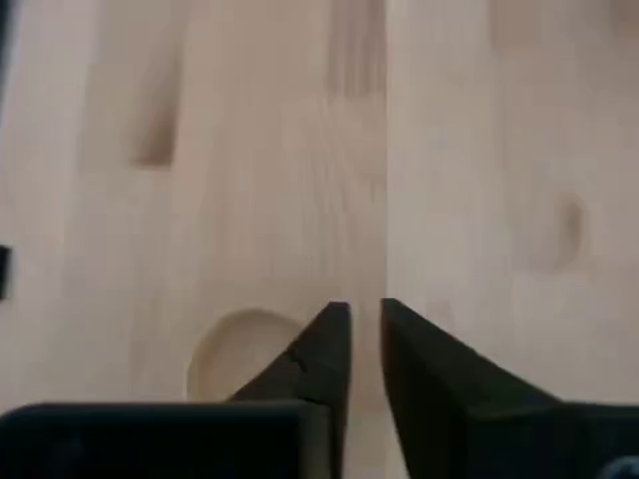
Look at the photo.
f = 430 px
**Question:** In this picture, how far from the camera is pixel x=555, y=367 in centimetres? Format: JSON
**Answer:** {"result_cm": 16.1}

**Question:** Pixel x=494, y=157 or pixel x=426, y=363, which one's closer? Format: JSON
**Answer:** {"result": "pixel x=426, y=363"}

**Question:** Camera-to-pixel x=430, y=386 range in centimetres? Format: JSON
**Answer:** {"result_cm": 6.6}

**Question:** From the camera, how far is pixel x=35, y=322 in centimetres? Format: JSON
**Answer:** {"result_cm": 18.6}

